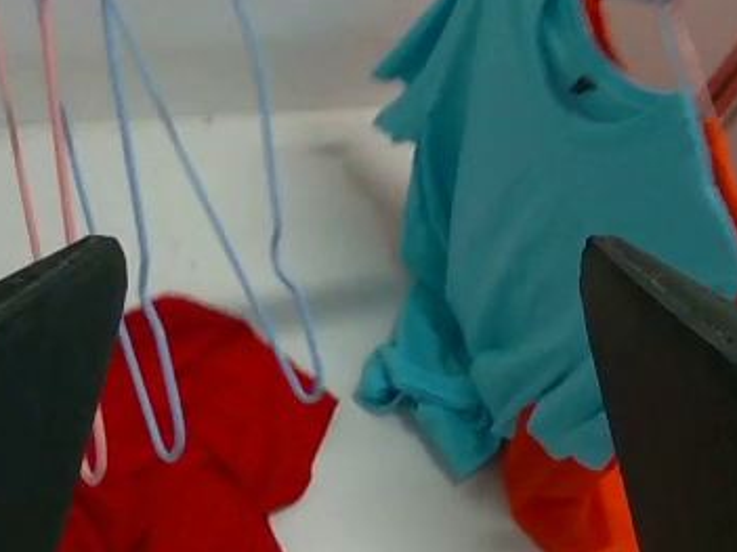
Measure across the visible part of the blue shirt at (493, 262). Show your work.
Actual size ~ 37.5 cm
Endpoints: (379, 410), (634, 82)
Size in the image = sqrt((634 - 379)**2 + (410 - 82)**2) = 415 px
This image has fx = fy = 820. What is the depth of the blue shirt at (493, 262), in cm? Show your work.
Distance from the camera = focal length * actual size / size in the image = 820 * 37.5 / 415 = 74.1 cm
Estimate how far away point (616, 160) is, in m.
0.642
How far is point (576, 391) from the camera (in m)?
0.650
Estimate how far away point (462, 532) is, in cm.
70.7
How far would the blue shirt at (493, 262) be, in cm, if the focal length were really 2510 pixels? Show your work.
Distance from the camera = focal length * actual size / size in the image = 2510 * 37.5 / 415 = 226.8 cm
